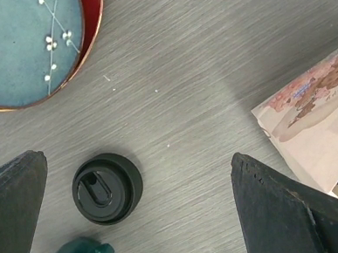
distance from camera to point (15, 204) = 4.3 in
depth reading for point (94, 119) = 18.0 in
nearer item, point (319, 65) vs point (89, 125) = point (319, 65)
closer to camera (point (303, 5) vs point (63, 195)) = point (303, 5)
the loose black lid located at (107, 187) camera distance = 16.8 in
